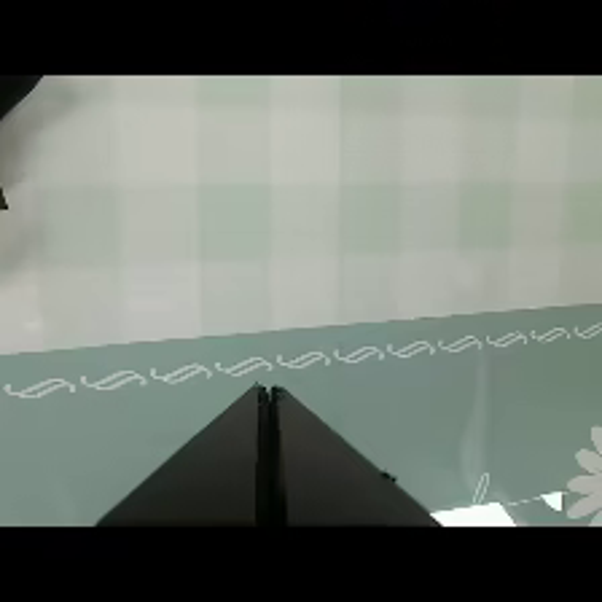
**Question:** Is the camera more than 20 centimeters away from the spot at pixel [506, 404]? Return a boolean.
**Answer:** True

**Question:** The spot at pixel [111, 350] from the spot at pixel [57, 412], distance, in centimeters? Number only.
**Answer:** 4.1

**Question:** Say whether the spot at pixel [579, 444] sits closer to the lens than the spot at pixel [111, 350] does. Return a boolean.
**Answer:** False

**Question:** How far is the spot at pixel [92, 119] from where the picture was taken, in centimeters? Number only.
**Answer:** 30.7

**Question:** What's the length of the vector from the spot at pixel [92, 119] to the spot at pixel [520, 434], in centimeters? Number only.
**Answer:** 32.7

**Question:** Estimate depth: the spot at pixel [57, 412]. Report lengths in centimeters. Number only.
**Answer:** 32.5

